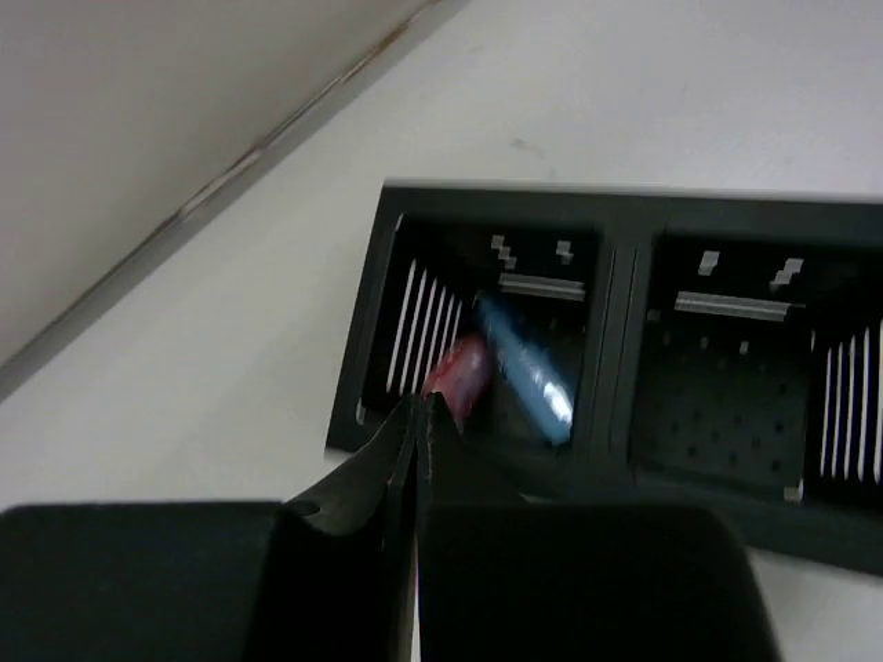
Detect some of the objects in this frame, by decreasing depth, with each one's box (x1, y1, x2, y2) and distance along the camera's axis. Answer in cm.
- red object: [422, 334, 495, 432], 27.1 cm
- blue bottle: [475, 295, 574, 447], 27.0 cm
- black plastic basket: [327, 186, 883, 574], 26.2 cm

